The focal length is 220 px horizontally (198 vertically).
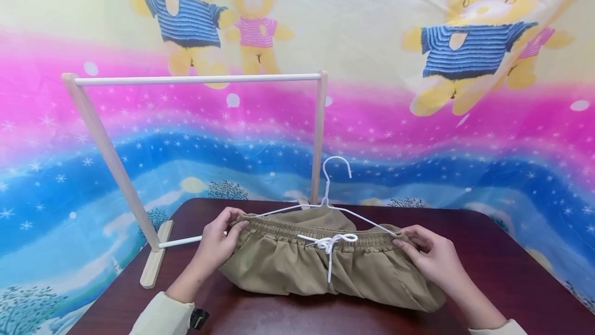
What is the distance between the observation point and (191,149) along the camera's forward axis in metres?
0.665

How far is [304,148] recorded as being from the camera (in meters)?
0.636

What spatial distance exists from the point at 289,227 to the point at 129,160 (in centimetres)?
42.8

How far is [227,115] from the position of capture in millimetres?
567

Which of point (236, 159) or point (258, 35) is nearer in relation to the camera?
point (258, 35)

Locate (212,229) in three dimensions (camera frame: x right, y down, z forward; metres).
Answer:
(-0.145, 0.124, 0.390)

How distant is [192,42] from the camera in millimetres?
475

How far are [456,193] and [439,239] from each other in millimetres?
405

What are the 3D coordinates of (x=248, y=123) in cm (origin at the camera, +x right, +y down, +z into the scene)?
(-12.7, -13.6, 60.5)

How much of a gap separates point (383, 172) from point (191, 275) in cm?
53.3

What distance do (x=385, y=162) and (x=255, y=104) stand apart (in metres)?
0.396

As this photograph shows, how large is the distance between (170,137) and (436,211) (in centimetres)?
95.6

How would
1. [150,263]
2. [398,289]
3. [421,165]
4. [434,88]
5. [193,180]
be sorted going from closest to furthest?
[398,289]
[434,88]
[150,263]
[421,165]
[193,180]

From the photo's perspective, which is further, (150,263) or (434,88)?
(150,263)

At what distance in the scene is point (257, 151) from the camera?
0.647 metres

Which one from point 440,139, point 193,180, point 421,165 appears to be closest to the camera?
point 440,139

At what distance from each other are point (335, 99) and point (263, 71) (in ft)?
0.642

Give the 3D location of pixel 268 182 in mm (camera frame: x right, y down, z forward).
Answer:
(-81, 54, 702)

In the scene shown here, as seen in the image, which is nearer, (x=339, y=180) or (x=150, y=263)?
(x=150, y=263)

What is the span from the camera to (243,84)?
57.1 cm

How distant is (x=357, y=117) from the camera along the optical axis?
0.527 m

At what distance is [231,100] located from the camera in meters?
0.559

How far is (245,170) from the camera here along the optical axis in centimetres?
67.1
